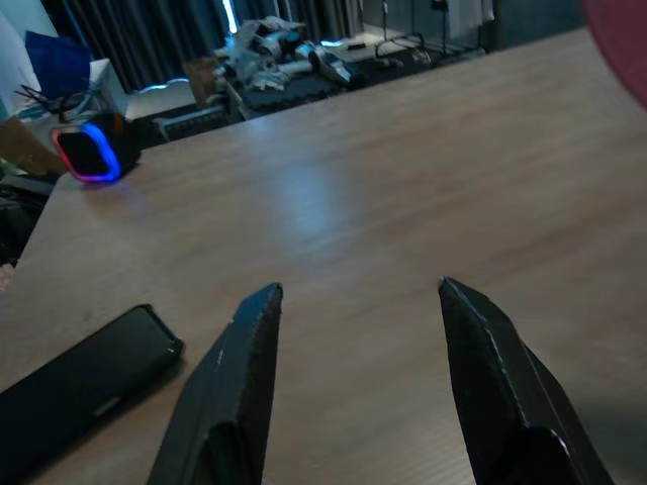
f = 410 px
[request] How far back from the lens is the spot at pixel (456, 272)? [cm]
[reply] The camera is 27.3 cm from the spot at pixel (456, 272).
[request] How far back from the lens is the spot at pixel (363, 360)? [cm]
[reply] The camera is 22.3 cm from the spot at pixel (363, 360).
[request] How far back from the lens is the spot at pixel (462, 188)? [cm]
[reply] The camera is 36.7 cm from the spot at pixel (462, 188).
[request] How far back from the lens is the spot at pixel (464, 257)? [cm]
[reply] The camera is 28.6 cm from the spot at pixel (464, 257).
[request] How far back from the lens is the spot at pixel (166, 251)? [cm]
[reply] The camera is 37.5 cm from the spot at pixel (166, 251).
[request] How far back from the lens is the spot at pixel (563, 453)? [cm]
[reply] The camera is 6.2 cm from the spot at pixel (563, 453).
